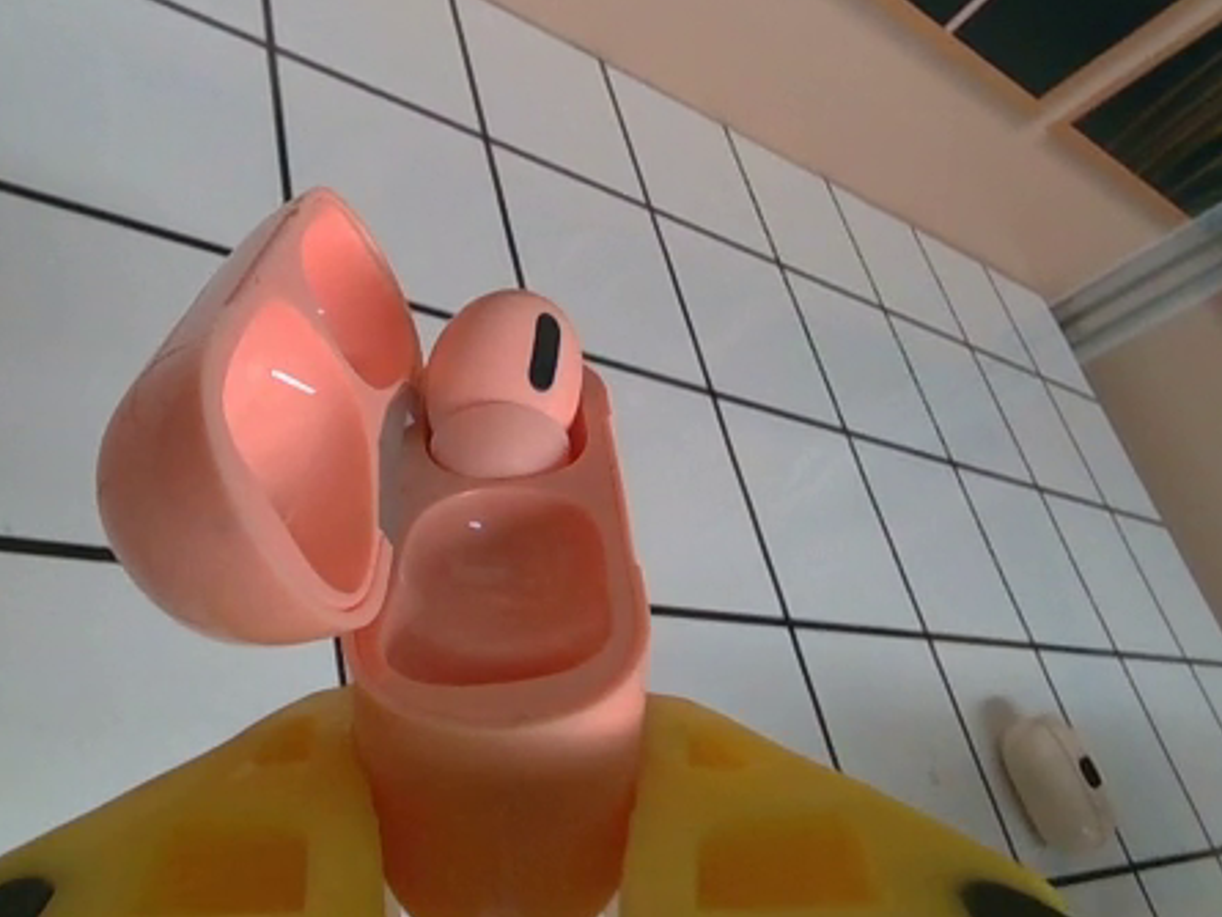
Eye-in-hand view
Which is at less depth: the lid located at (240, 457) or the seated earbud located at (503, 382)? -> The lid
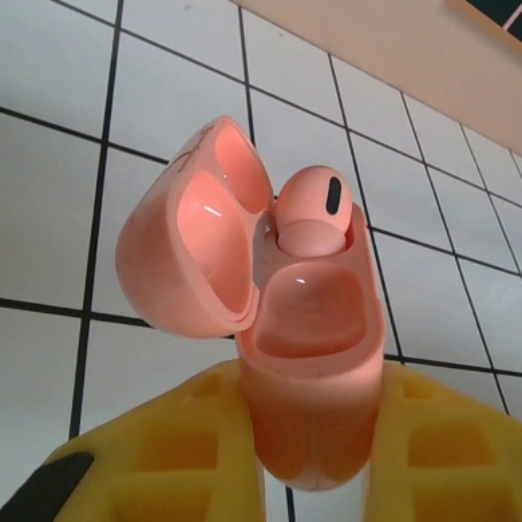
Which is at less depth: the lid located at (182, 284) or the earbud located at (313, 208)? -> The lid
